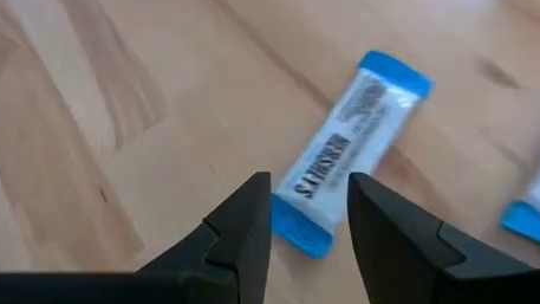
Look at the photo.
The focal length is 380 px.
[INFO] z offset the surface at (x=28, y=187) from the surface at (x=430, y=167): 24 mm.
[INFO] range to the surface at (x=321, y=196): 151 mm.
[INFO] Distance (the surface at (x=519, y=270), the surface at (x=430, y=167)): 104 mm.
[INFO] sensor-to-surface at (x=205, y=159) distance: 176 mm.
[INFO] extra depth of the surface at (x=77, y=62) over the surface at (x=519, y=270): 150 mm.
